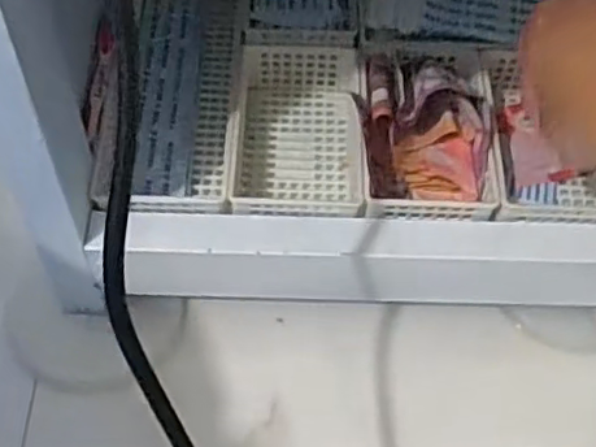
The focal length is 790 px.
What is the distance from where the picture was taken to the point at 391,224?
17.33 inches

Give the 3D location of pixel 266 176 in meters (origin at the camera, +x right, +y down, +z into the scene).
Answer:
(-0.019, -0.029, 0.486)

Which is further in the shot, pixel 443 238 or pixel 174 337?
pixel 174 337

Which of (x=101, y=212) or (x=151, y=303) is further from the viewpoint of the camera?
(x=151, y=303)

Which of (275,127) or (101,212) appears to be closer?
(101,212)

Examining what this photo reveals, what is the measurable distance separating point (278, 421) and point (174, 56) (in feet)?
0.802

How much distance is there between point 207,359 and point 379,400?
0.353 ft

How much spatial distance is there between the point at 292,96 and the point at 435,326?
17.5 cm

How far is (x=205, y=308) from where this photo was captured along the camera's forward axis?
1.626ft

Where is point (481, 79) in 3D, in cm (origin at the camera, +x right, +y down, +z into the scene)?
(11.3, -8.9, 48.8)

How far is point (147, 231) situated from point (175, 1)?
19.9 cm

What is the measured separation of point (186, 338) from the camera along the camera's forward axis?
48.4 cm

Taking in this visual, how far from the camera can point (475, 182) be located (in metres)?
0.459

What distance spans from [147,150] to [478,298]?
8.57 inches

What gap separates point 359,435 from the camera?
464 mm

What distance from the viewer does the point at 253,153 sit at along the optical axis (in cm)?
49.4

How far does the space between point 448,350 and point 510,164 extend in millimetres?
123

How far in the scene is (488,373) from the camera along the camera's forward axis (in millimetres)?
501

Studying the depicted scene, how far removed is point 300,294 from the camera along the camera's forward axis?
46.0 centimetres

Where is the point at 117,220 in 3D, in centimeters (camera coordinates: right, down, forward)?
(-5.4, -0.1, 23.6)

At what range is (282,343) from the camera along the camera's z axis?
0.491 m
